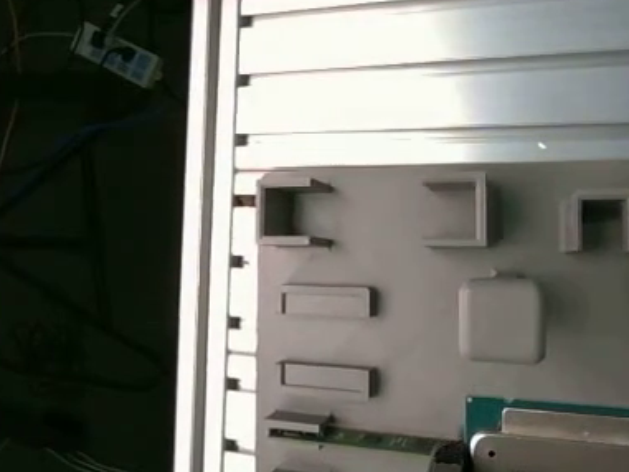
> Check whether the distance from the camera to the spot at pixel <547, 205> is below 50 centimeters.
[A] No [B] Yes
[B]
> Can you tell how far the white power strip at <114, 56> is from the camera?
[A] 78.2 centimeters [B] 121.5 centimeters
[B]
> Let me know the depth of the spot at pixel <284, 225>.
[A] 79.2 centimeters [B] 18.2 centimeters [C] 38.0 centimeters [D] 8.7 centimeters
[C]
> What distance separates the spot at pixel <529, 80> from the camera?
[A] 36.0 centimeters [B] 69.9 centimeters
[A]
> Tell me how far into the scene the spot at pixel <197, 439> sits, measured from the camera.
[A] 9.1 centimeters [B] 40.7 centimeters [C] 19.3 centimeters [D] 85.9 centimeters
[B]
> What's the additional depth of the spot at pixel <170, 71> compared with the spot at pixel <469, 40>?
[A] 57.1 centimeters [B] 80.7 centimeters
[B]
> Depth estimate for the spot at pixel <75, 377>, please.
[A] 354.4 centimeters [B] 209.6 centimeters [C] 73.3 centimeters [D] 123.9 centimeters
[D]
